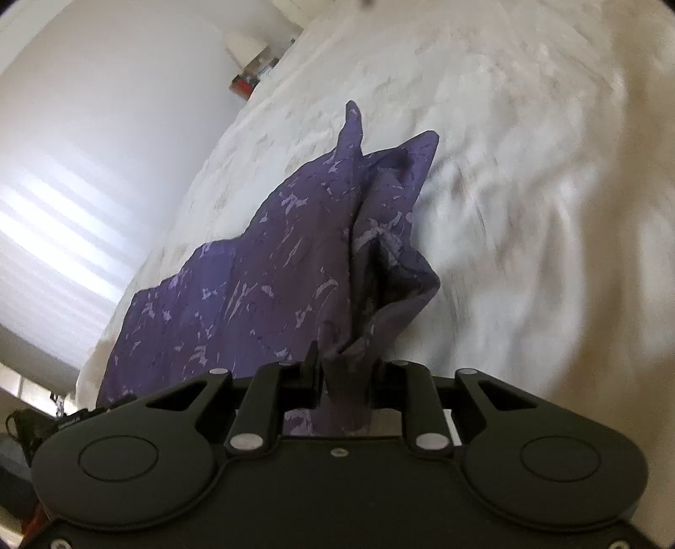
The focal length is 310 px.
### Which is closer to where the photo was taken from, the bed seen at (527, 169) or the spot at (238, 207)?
The bed seen at (527, 169).

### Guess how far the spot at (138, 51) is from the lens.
Approx. 100.9cm.

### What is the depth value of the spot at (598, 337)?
Approx. 10.1cm.

